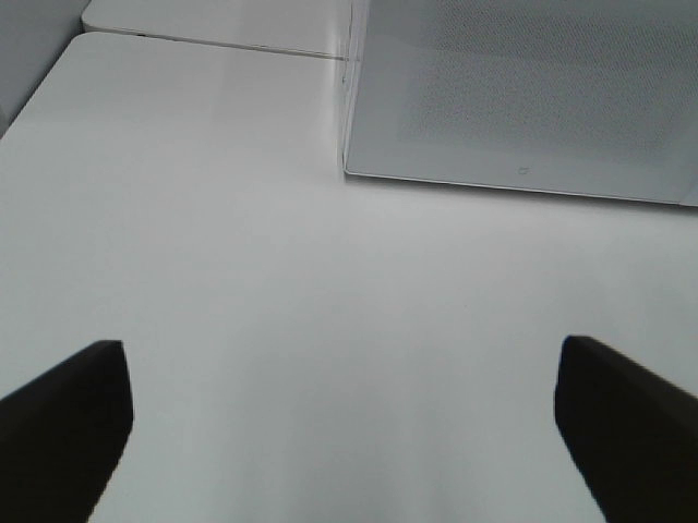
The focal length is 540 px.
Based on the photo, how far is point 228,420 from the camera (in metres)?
0.357

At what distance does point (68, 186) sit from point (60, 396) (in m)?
0.445

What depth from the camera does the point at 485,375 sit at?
1.306ft

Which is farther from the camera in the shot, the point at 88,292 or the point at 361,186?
the point at 361,186

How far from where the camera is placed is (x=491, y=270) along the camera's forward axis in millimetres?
466

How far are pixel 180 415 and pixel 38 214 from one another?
22.9cm

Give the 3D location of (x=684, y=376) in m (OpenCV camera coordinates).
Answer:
(0.257, 0.106, 0.414)

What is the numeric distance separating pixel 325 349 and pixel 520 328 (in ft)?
0.515

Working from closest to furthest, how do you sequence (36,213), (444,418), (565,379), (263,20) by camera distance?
1. (565,379)
2. (444,418)
3. (36,213)
4. (263,20)

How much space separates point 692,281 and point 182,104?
0.525 meters

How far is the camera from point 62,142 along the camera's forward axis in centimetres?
52.3

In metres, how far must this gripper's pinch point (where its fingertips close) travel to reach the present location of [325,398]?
0.266

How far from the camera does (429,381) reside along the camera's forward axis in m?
0.391

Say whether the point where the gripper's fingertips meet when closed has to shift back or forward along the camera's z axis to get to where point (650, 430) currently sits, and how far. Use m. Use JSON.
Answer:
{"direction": "back", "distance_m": 0.031}

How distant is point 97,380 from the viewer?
10.4cm

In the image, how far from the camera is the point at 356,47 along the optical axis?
0.434 meters

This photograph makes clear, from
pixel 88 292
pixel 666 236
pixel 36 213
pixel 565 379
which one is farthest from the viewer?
pixel 666 236

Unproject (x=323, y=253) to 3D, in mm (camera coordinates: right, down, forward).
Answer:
(-20, 13, 463)

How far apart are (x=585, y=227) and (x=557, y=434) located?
0.716 ft

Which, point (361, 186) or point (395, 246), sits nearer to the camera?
point (395, 246)

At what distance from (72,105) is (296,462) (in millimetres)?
436

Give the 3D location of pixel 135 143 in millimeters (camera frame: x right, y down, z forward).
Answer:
(-208, -93, 533)

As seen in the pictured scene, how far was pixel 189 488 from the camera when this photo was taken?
32.7cm

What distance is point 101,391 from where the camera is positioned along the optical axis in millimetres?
106

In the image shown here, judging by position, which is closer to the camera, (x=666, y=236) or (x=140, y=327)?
(x=140, y=327)

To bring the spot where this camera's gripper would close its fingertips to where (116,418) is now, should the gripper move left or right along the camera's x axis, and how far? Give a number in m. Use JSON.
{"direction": "left", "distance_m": 0.048}

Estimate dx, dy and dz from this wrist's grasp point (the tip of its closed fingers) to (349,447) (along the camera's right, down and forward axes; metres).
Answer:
(0.002, 0.105, 0.233)
